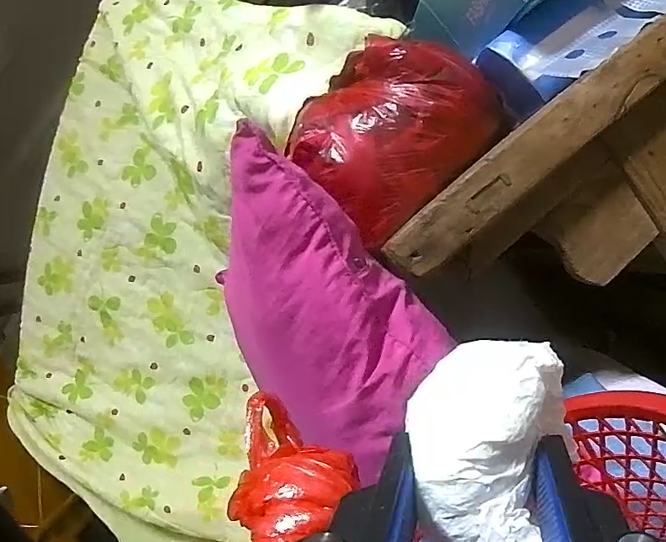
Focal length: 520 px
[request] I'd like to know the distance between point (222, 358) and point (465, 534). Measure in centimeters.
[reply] My estimate is 112.3 centimeters.
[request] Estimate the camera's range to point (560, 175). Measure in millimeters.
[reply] Around 380 millimeters.
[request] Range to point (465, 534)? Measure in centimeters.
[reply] Somewhere near 9.5 centimeters.
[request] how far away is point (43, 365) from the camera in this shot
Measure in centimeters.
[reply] It's roughly 128.4 centimeters from the lens.
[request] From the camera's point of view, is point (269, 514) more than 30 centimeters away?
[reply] No.
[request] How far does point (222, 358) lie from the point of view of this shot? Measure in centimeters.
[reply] It's roughly 117.2 centimeters from the lens.
